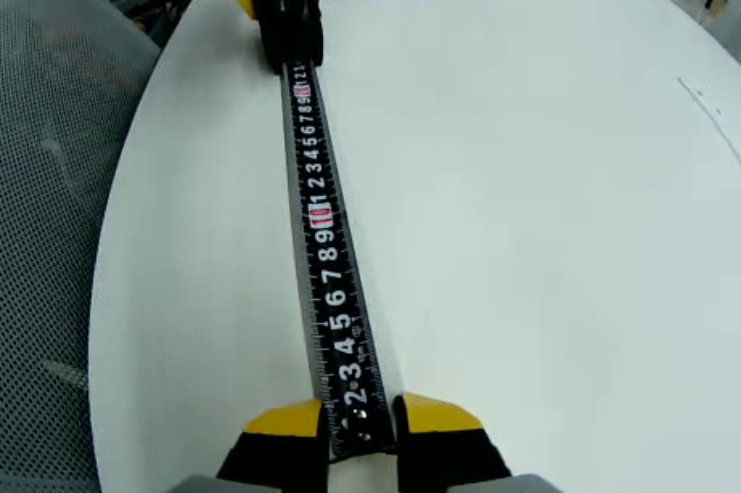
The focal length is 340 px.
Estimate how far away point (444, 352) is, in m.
0.138
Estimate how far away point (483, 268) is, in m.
0.155
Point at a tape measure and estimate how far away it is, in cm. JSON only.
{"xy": [339, 344], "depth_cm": 12.6}
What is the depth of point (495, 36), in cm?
25.6
